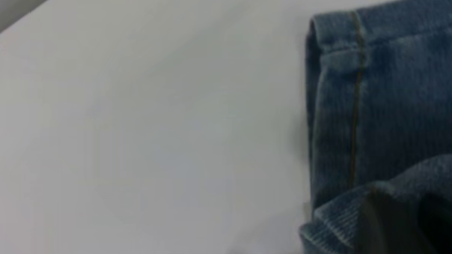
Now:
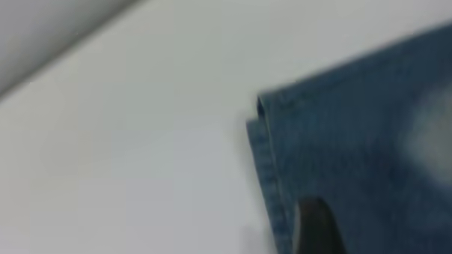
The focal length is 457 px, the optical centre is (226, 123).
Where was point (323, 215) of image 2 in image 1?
on the gripper
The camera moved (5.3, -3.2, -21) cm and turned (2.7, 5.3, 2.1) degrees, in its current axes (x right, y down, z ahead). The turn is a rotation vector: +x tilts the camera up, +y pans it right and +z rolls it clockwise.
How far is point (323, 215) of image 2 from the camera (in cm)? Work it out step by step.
Same point in image 1: it moves with the camera, so can't triangulate
Estimated depth ≈ 11.2 cm
